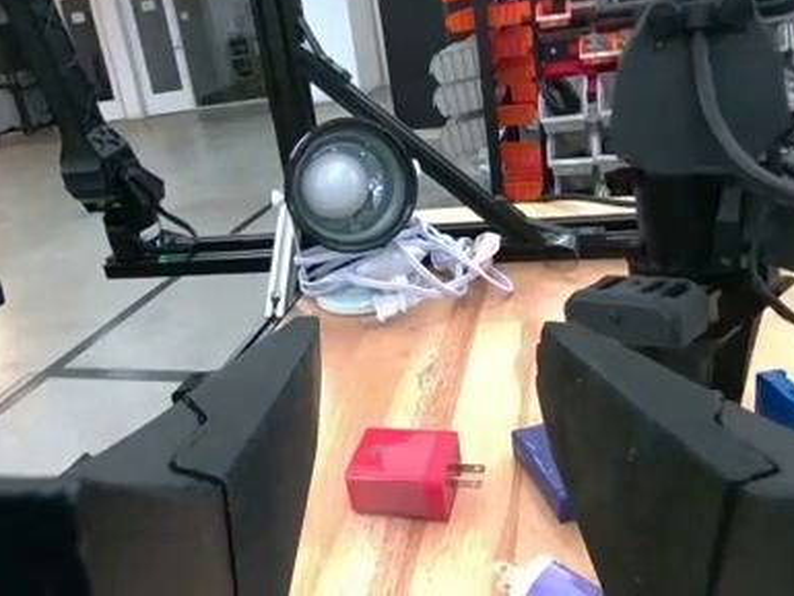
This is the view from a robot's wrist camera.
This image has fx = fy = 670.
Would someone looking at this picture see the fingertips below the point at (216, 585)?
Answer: no
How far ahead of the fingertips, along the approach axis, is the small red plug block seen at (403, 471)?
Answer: approx. 195 mm
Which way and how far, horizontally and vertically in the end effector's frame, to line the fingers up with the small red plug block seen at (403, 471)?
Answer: 12 mm right / 195 mm down
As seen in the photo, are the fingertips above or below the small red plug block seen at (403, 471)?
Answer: above
